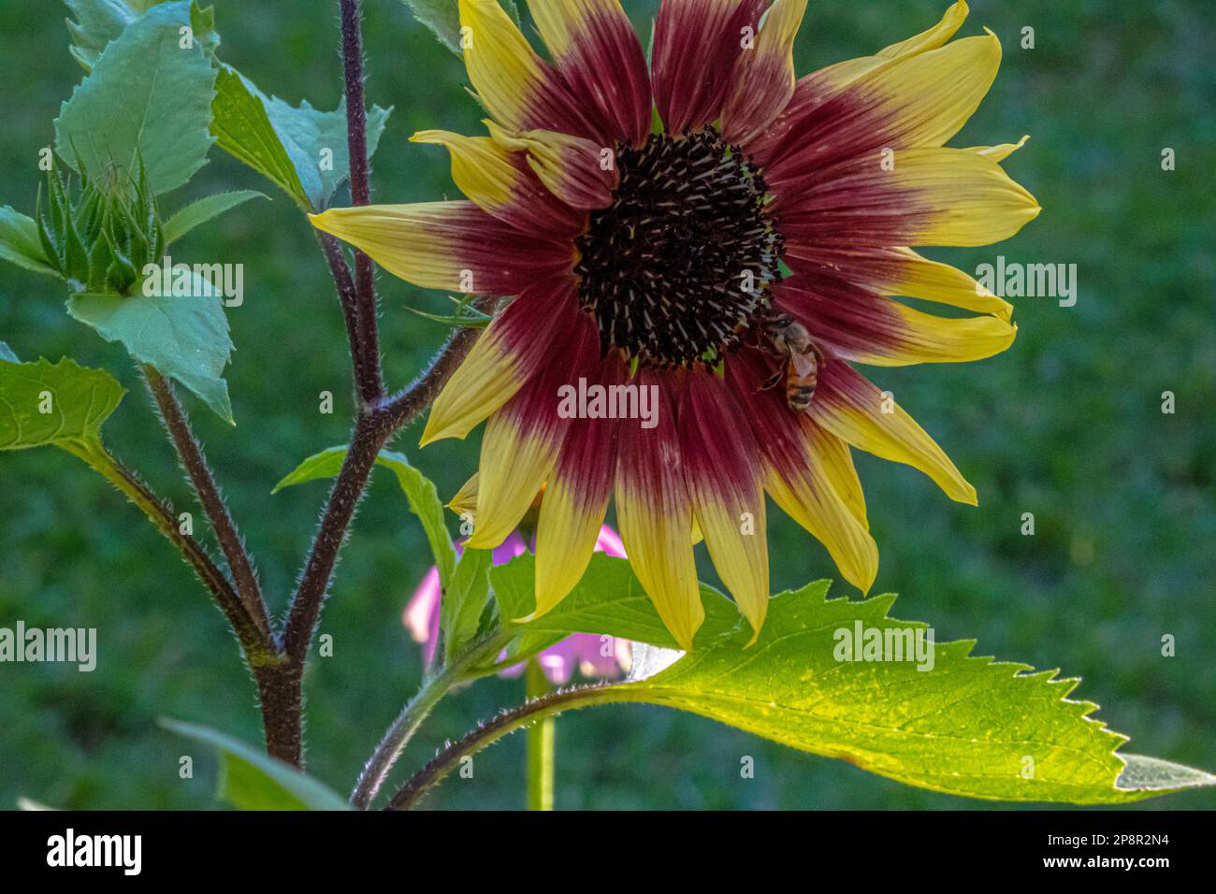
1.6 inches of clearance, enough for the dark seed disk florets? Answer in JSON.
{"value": true}
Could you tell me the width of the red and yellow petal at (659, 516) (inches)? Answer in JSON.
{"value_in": 0.4}
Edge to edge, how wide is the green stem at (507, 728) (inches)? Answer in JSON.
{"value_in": 0.1}
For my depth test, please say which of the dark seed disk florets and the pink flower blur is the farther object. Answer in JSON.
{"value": "pink flower blur"}
